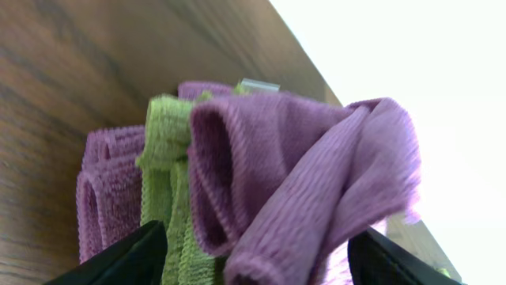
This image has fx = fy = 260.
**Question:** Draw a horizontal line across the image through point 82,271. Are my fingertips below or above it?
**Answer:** The fingertips appear above point 82,271 in the image.

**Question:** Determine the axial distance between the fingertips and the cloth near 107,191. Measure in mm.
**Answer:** 13mm along the approach axis.

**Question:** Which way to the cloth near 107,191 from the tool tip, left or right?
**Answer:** Left, judging by the image.

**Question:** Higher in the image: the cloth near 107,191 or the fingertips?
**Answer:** In the image, the cloth near 107,191 appears higher than the fingertips.

